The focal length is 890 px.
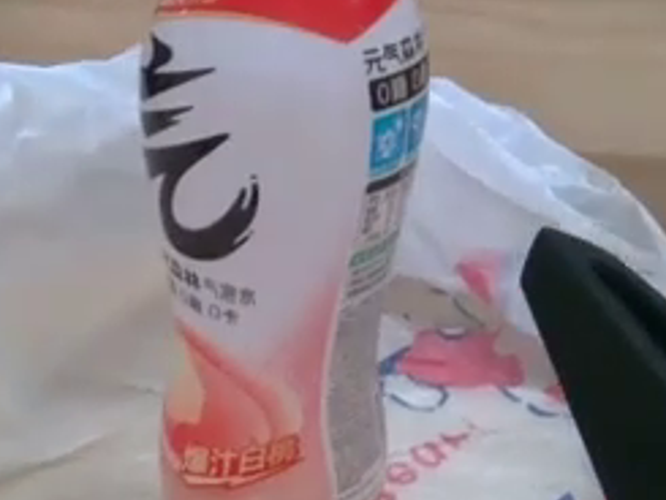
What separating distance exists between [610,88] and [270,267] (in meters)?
0.376

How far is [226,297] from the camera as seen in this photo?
0.207m

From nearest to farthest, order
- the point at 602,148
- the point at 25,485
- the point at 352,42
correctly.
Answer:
the point at 352,42 < the point at 25,485 < the point at 602,148

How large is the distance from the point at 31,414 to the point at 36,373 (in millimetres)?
17

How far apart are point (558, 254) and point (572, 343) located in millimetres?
11

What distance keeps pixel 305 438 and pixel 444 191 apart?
0.165 metres

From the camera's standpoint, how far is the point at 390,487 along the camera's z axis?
30.4 cm

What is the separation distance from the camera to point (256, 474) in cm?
23.2

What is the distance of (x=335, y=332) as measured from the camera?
218 mm

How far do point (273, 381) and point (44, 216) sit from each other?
126 millimetres

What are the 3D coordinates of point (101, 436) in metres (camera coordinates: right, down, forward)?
(-0.083, 0.067, 0.310)

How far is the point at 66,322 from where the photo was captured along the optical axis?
331 millimetres

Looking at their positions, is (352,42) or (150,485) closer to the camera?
(352,42)

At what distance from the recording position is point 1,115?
26.0 centimetres

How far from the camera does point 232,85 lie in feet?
0.594

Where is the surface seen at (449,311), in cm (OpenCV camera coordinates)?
(4.5, 2.5, 37.7)

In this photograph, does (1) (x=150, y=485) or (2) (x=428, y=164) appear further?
(2) (x=428, y=164)

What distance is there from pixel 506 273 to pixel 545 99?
0.201 m

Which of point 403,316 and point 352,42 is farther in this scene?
point 403,316

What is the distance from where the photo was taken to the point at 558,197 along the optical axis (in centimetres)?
35.6

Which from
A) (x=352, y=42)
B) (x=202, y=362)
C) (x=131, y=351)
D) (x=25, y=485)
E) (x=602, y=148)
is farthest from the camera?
(x=602, y=148)

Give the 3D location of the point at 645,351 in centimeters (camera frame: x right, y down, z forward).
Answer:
(3.2, 1.1, 10.2)

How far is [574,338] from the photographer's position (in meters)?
0.114
